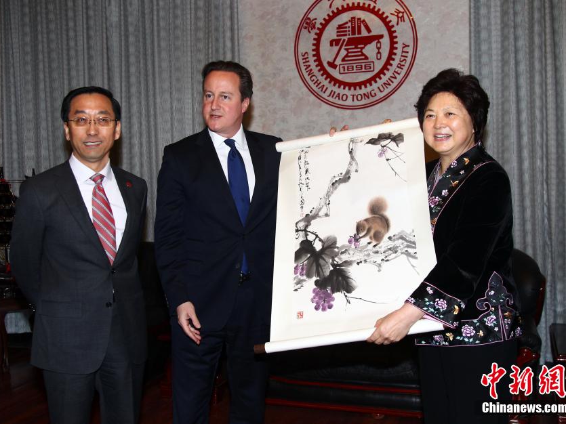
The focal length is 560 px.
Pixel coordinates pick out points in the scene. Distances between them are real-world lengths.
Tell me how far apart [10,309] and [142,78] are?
2.14 m

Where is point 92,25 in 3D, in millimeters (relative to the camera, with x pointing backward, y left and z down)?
(-4745, 1629, -1598)

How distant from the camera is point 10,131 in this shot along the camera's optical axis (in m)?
5.01

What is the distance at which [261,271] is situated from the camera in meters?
2.14

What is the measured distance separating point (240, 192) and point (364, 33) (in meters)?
2.34

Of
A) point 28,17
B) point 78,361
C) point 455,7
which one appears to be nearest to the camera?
point 78,361

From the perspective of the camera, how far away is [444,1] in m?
3.85

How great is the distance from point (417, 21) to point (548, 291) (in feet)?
6.81

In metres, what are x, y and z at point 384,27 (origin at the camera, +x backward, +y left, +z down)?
(-3.98, -0.73, -1.32)

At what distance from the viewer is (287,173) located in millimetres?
2088

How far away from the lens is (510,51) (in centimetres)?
369

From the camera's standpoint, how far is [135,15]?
4.59 metres

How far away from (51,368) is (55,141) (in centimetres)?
346

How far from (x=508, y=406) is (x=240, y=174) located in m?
1.24

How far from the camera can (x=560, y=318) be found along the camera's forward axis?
3.77m

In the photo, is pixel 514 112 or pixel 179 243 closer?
pixel 179 243

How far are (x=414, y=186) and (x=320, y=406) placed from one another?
202cm

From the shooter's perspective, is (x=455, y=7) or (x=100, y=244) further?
(x=455, y=7)

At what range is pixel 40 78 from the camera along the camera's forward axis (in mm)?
4910

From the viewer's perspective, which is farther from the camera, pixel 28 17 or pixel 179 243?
pixel 28 17

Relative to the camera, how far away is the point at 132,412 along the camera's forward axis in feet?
6.86

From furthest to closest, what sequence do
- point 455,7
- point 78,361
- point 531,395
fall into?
point 455,7, point 531,395, point 78,361

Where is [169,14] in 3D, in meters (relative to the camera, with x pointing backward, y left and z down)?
(-4.49, 0.92, -1.60)
